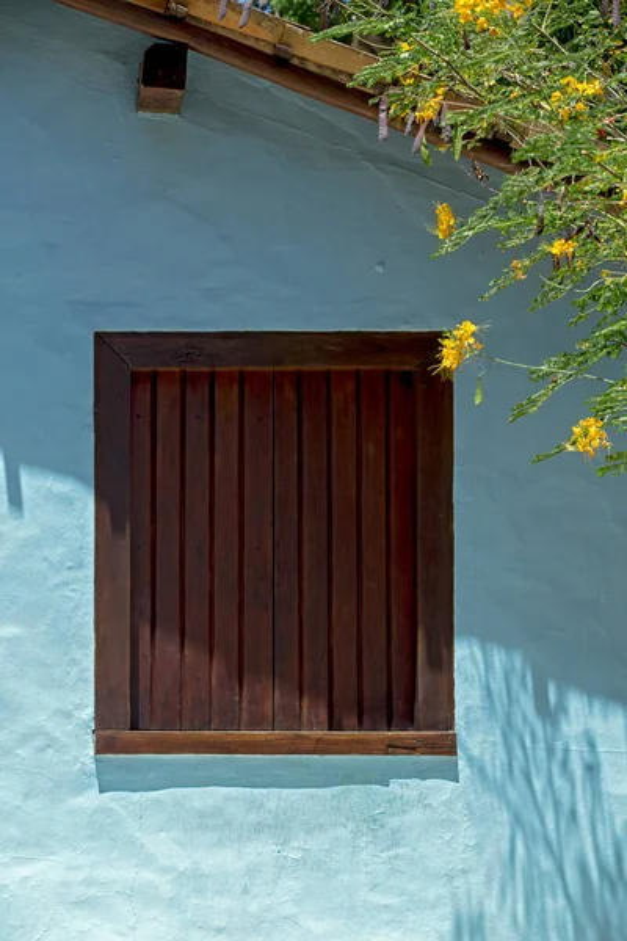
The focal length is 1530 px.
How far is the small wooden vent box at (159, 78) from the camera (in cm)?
528.1
